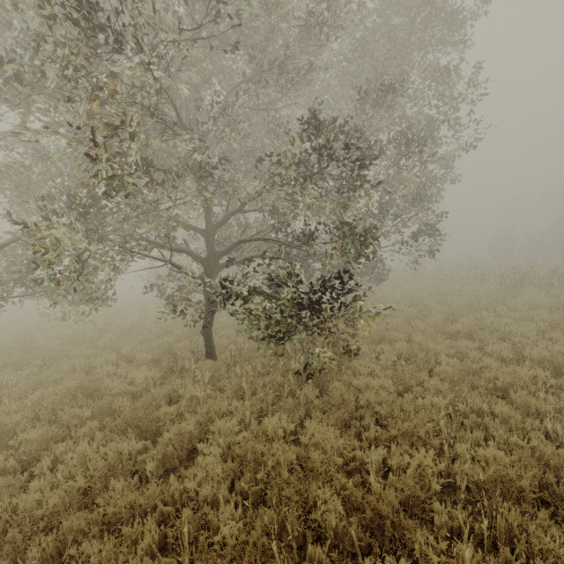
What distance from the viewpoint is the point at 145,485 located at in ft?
13.8

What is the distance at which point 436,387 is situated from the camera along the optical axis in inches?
229

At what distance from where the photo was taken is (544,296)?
44.7 ft

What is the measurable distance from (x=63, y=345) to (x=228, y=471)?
9552 millimetres

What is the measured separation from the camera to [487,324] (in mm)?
10633

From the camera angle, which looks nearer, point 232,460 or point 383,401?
point 232,460

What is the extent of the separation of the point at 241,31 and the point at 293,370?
859 centimetres

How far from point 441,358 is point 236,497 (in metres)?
6.24

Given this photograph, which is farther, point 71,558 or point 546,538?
point 71,558

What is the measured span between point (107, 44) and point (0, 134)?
6.57 meters

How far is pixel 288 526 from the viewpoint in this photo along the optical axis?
10.1 ft

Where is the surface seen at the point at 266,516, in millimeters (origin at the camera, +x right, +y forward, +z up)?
(-167, 3045, -2536)

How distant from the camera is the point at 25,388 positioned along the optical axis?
762 centimetres

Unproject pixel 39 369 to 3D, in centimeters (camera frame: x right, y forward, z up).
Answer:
(-749, 870, -270)

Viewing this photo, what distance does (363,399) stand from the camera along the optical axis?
5.59 metres

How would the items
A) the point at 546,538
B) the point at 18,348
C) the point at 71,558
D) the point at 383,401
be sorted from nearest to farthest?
the point at 546,538, the point at 71,558, the point at 383,401, the point at 18,348

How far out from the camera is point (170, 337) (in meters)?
10.6

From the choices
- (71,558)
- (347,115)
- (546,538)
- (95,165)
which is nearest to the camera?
(546,538)

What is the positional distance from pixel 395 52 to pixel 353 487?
12472 mm

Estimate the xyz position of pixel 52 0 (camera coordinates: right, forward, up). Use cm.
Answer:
(-252, 310, 309)

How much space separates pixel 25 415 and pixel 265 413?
518 centimetres

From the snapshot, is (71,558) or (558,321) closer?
(71,558)

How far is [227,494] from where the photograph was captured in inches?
144
